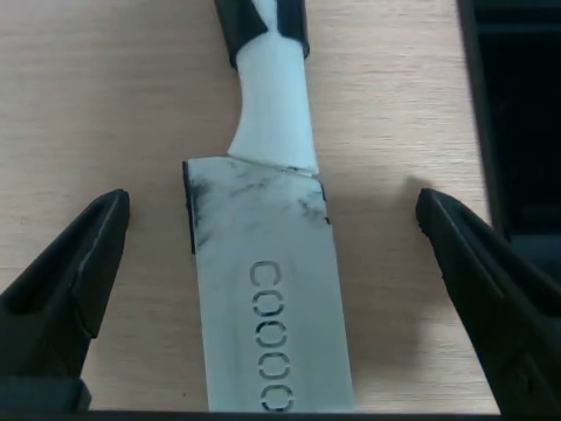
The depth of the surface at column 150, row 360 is 12.3 cm.
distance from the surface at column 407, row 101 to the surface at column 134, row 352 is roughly 13.8 cm
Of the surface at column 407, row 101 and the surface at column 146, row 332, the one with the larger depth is the surface at column 407, row 101.
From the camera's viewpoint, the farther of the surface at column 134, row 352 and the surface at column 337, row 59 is the surface at column 337, row 59.
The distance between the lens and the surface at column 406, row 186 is 14.9 cm.
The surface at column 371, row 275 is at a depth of 13.3 cm.
